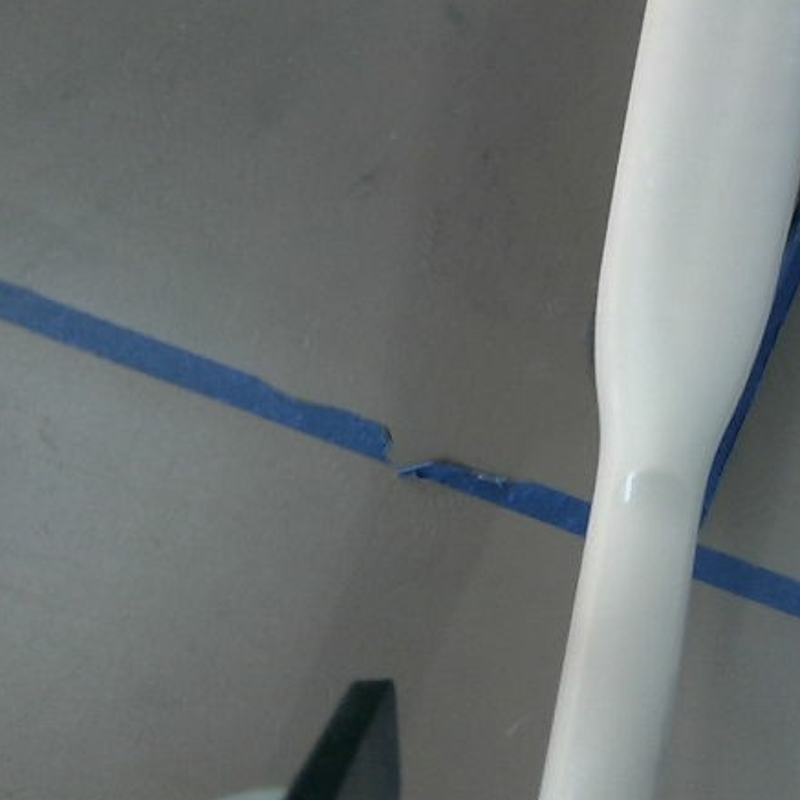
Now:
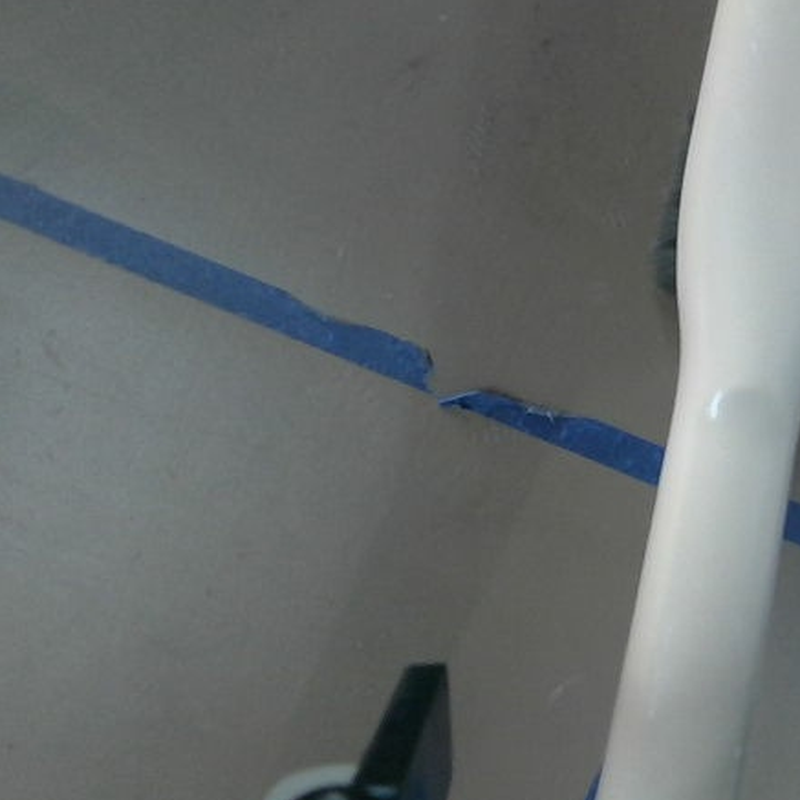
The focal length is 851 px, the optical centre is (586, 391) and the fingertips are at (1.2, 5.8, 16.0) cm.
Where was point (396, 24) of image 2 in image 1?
[351, 142]
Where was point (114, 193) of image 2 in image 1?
[101, 294]
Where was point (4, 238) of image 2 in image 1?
[3, 336]
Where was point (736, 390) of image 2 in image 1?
[644, 472]
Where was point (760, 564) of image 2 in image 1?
[670, 622]
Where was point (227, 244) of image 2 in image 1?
[205, 337]
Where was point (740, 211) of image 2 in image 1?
[645, 319]
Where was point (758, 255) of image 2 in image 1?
[661, 356]
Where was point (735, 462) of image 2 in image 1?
[643, 535]
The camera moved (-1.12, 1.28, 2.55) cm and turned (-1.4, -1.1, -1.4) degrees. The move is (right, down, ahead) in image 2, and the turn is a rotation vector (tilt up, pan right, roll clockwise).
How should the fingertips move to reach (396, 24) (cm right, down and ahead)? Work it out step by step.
Same point in image 1: (351, 142)
Lens distortion: small
Corrected for the turn = (351, 142) rotated by (1.4, 1.1, 1.4) degrees = (373, 115)
Shift in y = 115 - 24 = 91 px
Pixels from centre = 115 - 391 = -276 px
Depth = (focal length · move down - pixels from centre · move ahead) / shift = (851 · 1.28 - (-276) · 2.55) / 91 = (1089.28 - (-703.8)) / 91 = 1793.08 / 91 = 19.7 cm
Right of the camera = (x - centre x) · depth / focal length = (396 - 586) · 19.7 / 851 = -4.4 cm
Down from the camera = (y - centre y) · depth / focal length = (24 - 391) · 19.7 / 851 = -8.5 cm
From the fingertips = (right, down, depth) - fingertips = (-4.4, -8.5, 19.7) - (1.2, 5.8, 16.0) = (-5.6, -14.3, 3.7) cm
Would the fingertips close on that exact spot? no
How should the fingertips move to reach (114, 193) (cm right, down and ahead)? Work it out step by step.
Same point in image 1: (101, 294)
Lens distortion: small
Corrected for the turn = (101, 294) rotated by (1.4, 1.1, 1.4) degrees = (124, 262)
Shift in y = 262 - 193 = 69 px
Pixels from centre = 262 - 391 = -129 px
Depth = (focal length · move down - pixels from centre · move ahead) / shift = (851 · 1.28 - (-129) · 2.55) / 69 = (1089.28 - (-328.95)) / 69 = 1418.23 / 69 = 20.6 cm
Right of the camera = (x - centre x) · depth / focal length = (114 - 586) · 20.6 / 851 = -11.4 cm
Down from the camera = (y - centre y) · depth / focal length = (193 - 391) · 20.6 / 851 = -4.8 cm
From the fingertips = (right, down, depth) - fingertips = (-11.4, -4.8, 20.6) - (1.2, 5.8, 16.0) = (-12.6, -10.6, 4.6) cm
Would the fingertips close on that exact spot? no
